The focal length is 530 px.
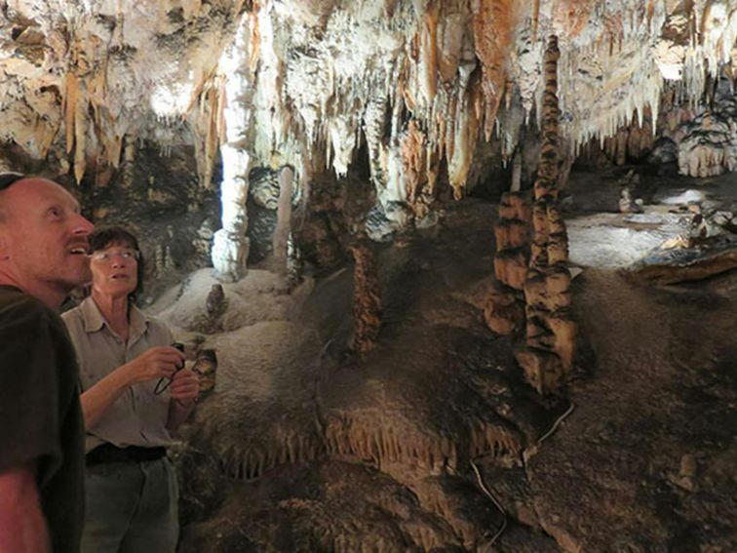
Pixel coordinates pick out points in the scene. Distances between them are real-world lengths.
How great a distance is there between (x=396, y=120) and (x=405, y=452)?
7252 millimetres

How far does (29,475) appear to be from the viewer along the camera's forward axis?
858mm

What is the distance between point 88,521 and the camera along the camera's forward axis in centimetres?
181

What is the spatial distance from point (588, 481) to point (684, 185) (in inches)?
422

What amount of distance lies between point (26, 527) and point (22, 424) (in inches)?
6.6

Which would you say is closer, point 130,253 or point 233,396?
point 130,253

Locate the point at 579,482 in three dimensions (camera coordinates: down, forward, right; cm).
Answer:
(177, 452, 181)

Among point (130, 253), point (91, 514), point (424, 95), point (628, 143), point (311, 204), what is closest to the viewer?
point (91, 514)

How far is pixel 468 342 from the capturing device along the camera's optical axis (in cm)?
641

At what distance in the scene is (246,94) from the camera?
34.4ft

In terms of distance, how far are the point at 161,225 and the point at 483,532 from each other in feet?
32.7

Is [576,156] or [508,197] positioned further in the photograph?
[576,156]

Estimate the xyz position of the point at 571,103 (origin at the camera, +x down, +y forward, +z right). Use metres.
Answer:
(-3.57, 10.91, 4.21)

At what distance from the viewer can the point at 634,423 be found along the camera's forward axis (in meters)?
4.91

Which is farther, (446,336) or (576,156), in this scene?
(576,156)

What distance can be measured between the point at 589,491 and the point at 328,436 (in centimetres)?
257

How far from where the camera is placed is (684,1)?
764 centimetres

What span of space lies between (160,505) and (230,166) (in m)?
9.44

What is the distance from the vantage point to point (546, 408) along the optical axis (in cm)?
538

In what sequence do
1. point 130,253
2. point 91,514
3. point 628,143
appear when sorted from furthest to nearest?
point 628,143 > point 130,253 > point 91,514

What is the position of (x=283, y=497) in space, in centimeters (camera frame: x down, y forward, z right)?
(215, 511, -83)

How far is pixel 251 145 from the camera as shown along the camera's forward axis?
12.3 metres

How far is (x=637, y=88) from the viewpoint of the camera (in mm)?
10422
